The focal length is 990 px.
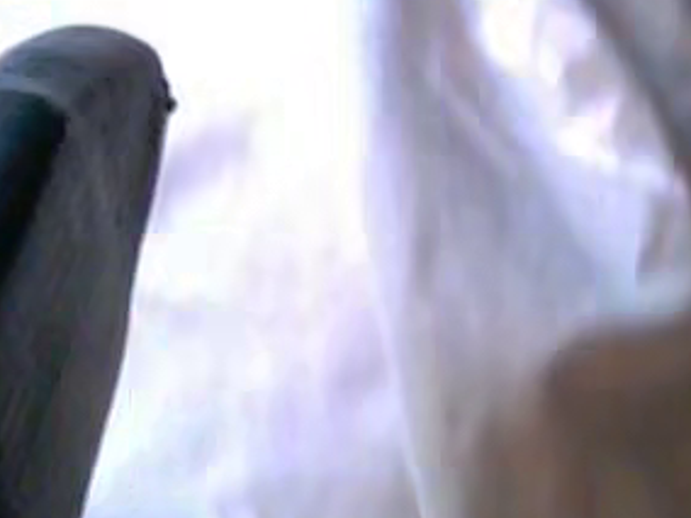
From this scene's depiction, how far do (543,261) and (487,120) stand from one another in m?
0.034

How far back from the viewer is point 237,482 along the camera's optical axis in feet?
0.642

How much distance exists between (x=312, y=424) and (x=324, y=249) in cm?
3.5

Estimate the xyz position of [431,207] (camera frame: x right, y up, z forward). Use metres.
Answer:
(0.017, 0.010, 0.186)

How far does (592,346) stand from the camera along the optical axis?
0.565 ft

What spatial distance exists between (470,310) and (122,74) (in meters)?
0.101

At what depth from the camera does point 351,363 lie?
0.194 metres

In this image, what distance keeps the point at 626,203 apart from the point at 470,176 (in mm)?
31

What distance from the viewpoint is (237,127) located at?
0.223m

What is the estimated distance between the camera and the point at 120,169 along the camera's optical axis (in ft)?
0.282

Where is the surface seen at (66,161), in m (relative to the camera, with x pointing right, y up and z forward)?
(-0.019, 0.007, 0.071)

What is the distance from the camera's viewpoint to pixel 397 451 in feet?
0.608

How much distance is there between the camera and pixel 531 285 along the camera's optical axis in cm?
17.7

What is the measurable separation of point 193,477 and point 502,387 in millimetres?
67

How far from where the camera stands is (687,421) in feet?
0.598

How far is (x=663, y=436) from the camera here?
18.0cm

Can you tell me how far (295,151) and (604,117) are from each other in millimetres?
67

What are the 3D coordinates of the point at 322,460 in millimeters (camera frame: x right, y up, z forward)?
(-4, -38, 191)
